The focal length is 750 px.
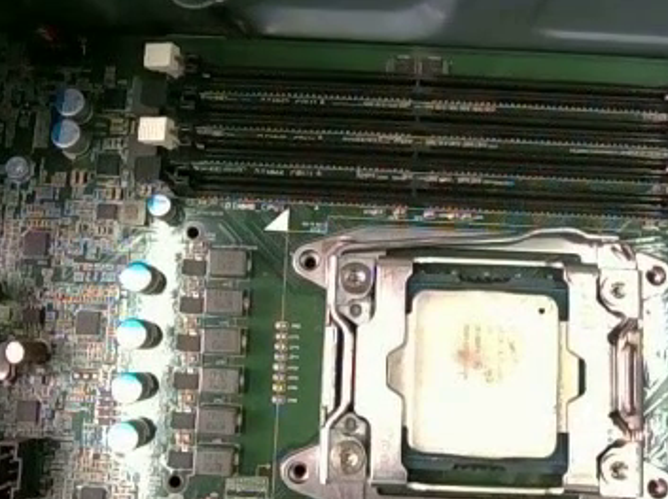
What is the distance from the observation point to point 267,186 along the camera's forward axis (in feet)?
0.68

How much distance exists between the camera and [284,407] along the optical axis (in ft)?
0.65

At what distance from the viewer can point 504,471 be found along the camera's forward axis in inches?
7.63

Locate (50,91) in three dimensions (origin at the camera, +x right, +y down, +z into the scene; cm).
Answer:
(-8.0, -4.5, 21.2)

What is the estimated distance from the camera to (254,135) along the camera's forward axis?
0.682ft

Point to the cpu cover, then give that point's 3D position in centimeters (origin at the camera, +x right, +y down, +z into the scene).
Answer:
[368, 369], at (0.9, 3.1, 19.4)

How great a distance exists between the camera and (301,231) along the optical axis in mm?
205

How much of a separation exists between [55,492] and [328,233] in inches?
3.90

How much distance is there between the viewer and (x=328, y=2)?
20.1cm

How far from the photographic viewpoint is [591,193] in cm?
20.3

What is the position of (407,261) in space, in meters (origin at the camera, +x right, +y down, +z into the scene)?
(0.019, 0.003, 0.197)

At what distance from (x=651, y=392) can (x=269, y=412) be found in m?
0.10

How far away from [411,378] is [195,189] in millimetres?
76

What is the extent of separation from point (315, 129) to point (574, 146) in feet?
0.23

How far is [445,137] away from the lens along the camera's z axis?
0.21 metres
